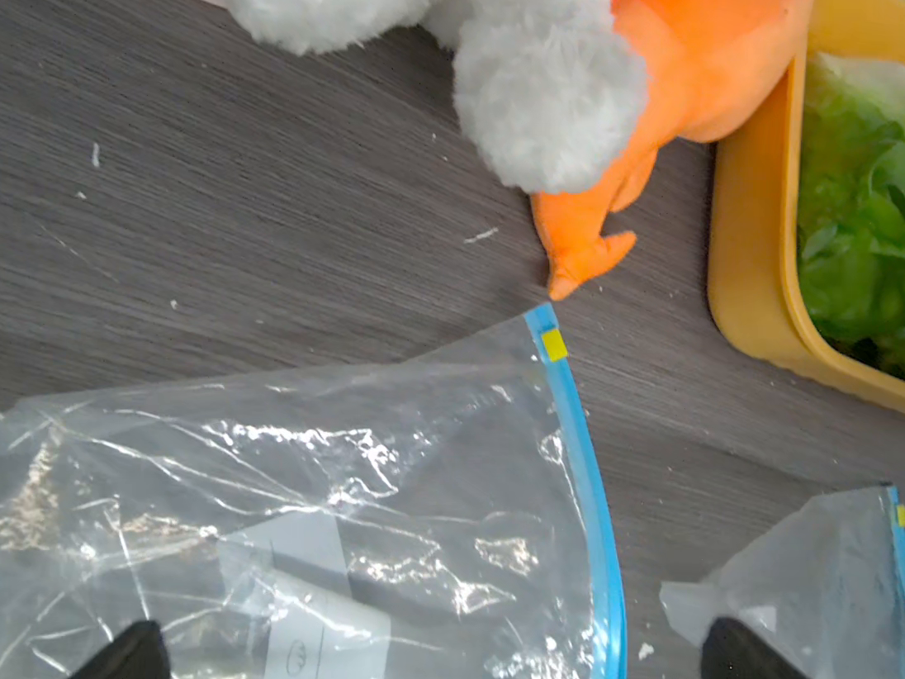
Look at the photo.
> If the chinese cabbages at (903, 249) were shoved to the left across the picture, would it head toward the edge or the middle?
The middle.
> Measuring sideways from the yellow tray at (749, 274), which edge of the frame, left or right, could a ruler reach in the shortest distance?
Right.
